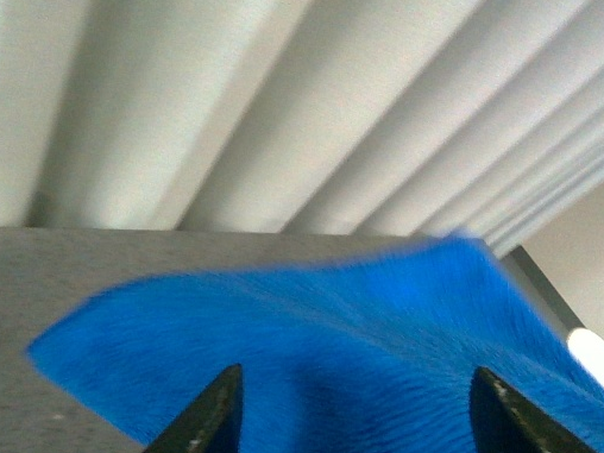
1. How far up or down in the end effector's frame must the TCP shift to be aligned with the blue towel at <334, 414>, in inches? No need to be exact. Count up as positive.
-1
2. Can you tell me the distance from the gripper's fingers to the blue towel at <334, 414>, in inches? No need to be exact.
1
